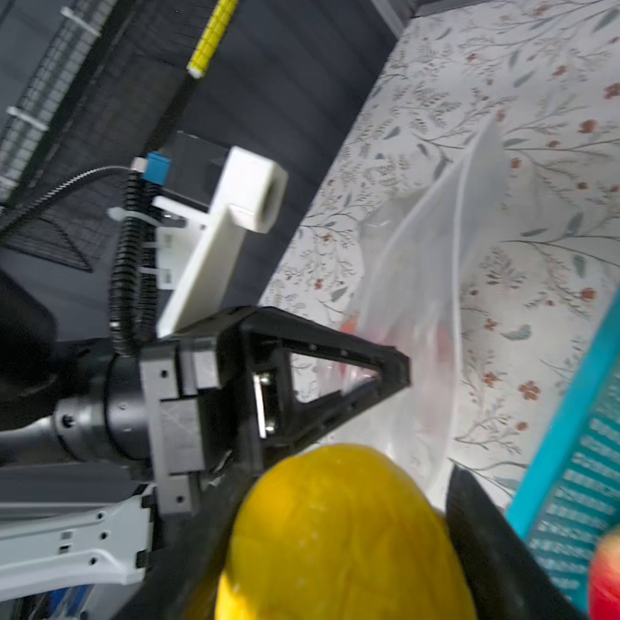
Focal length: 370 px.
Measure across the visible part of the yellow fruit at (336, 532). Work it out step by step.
Real size ≈ 4.2 cm
Opposite edges: (233, 532), (447, 532)
Apparent size = 447 - 233 = 214 px
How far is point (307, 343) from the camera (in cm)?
17.2
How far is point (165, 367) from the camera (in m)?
0.137
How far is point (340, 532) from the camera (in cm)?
6.7
